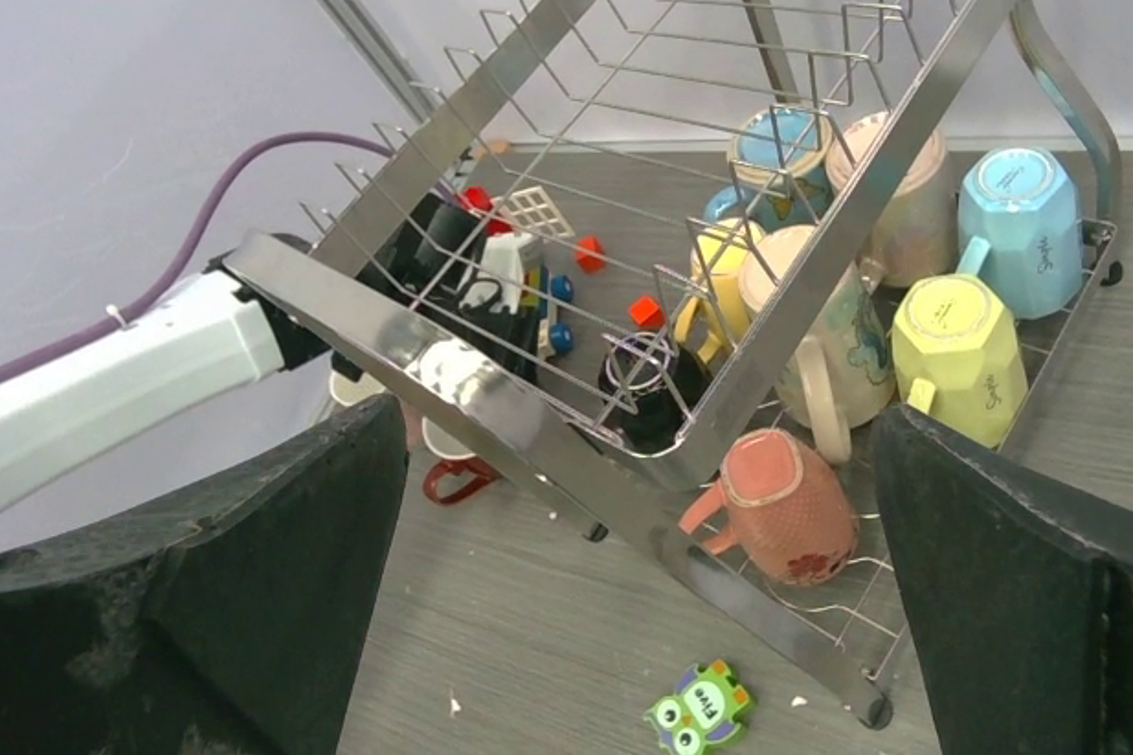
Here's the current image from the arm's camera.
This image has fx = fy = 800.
1. is the light blue cup seen at (1020, 221) over 2 inches wide
Yep.
2. Estimate the physical length of the light blue cup seen at (1020, 221) from the picture. In inches, please.
Estimated 4.8 inches.
3. what is distance of the pale pink cup seen at (777, 493) to the camera
In inches, please.
It's 18.6 inches away.
